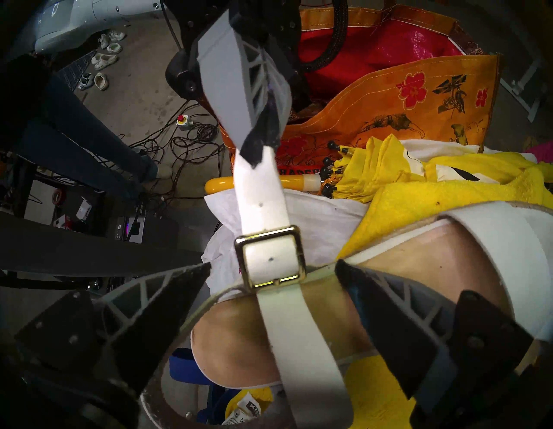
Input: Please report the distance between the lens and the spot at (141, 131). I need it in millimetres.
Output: 1416 mm
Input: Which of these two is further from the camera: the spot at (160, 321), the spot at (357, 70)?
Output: the spot at (357, 70)
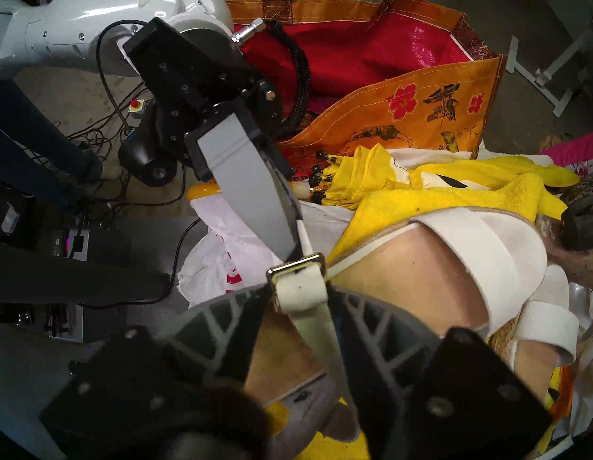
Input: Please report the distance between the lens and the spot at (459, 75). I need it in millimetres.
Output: 245 mm
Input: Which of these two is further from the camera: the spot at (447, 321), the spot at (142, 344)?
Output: the spot at (447, 321)
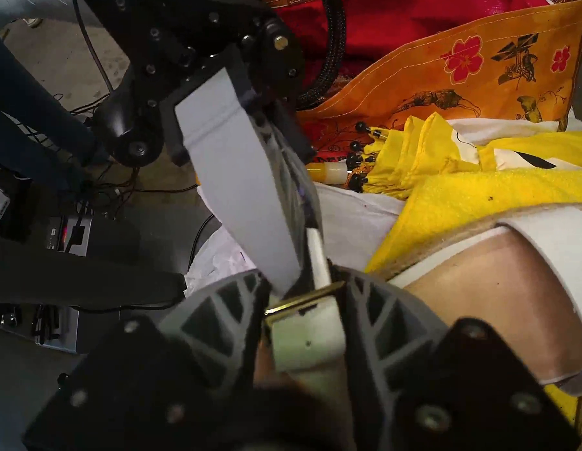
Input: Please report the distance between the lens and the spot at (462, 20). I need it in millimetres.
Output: 346 mm
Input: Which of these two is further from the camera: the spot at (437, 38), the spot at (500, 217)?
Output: the spot at (437, 38)
